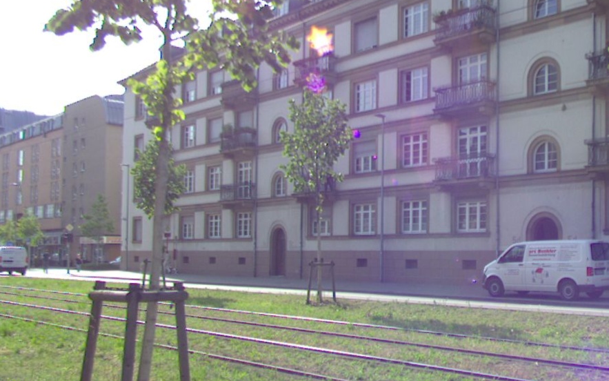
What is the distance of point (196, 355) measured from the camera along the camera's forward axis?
12438 mm

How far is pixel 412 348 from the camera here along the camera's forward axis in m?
12.4

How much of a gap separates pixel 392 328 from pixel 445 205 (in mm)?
16090

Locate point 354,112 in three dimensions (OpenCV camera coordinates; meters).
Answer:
(2.76, -4.06, 37.24)

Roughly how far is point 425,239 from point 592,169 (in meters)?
9.37

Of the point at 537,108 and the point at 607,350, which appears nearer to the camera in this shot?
the point at 607,350

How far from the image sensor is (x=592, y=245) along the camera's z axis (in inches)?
980

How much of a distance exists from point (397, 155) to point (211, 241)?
19.0 metres

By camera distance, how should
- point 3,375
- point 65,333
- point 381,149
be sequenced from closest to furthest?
point 3,375 → point 65,333 → point 381,149

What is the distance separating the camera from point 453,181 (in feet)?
101

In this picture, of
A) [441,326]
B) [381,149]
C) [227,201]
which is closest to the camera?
[441,326]

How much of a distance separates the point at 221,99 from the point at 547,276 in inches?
1148

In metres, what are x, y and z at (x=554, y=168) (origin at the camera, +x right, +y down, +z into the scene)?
(10.15, -0.90, 26.87)

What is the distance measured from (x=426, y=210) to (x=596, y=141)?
30.6ft

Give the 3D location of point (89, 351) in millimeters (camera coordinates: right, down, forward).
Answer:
(-3763, 2808, 13071)

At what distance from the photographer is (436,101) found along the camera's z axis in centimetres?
3191

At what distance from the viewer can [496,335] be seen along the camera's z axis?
1422 cm

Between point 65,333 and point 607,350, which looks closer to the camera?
point 607,350

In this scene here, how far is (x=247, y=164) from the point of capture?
44.0 m

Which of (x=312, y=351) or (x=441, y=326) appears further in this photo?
(x=441, y=326)

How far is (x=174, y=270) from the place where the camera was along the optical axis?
50646mm

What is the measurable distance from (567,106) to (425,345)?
17021mm

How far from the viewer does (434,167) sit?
1259 inches
